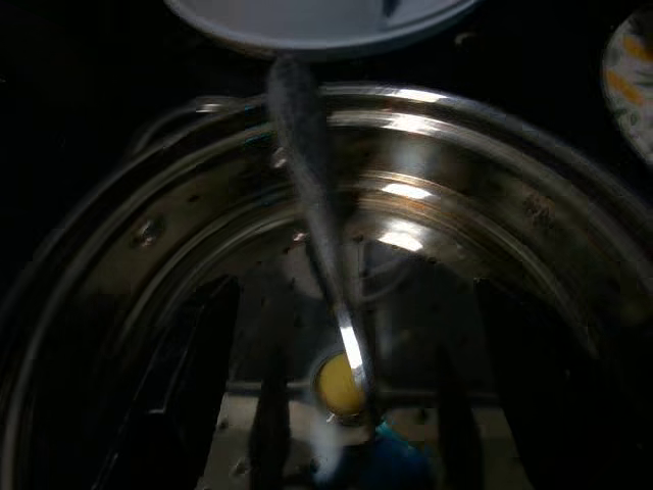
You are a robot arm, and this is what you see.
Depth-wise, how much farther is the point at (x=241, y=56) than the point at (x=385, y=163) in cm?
approx. 9.6 centimeters

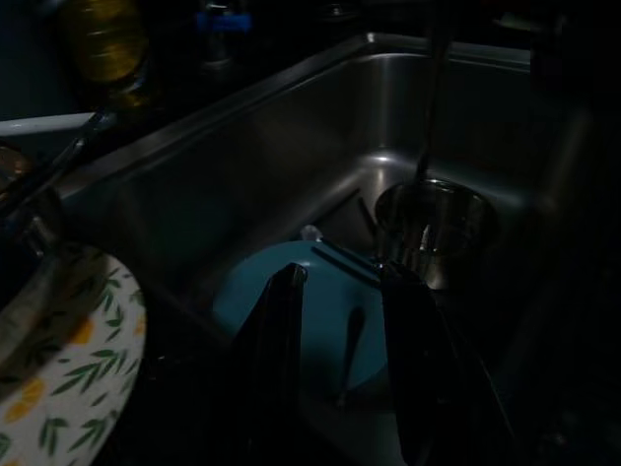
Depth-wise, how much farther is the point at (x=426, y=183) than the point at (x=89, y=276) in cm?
approx. 27.3 centimeters

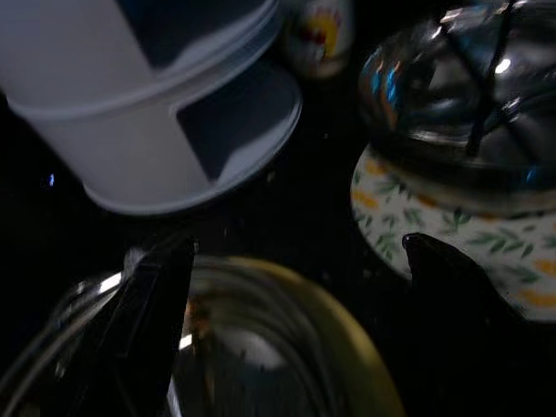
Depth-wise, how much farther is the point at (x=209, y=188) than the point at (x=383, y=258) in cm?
approx. 6.2 centimeters

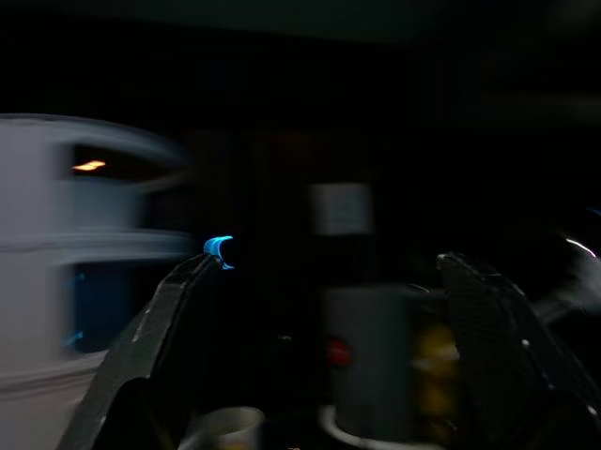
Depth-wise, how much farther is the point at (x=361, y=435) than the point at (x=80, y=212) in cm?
approx. 14.4 centimeters

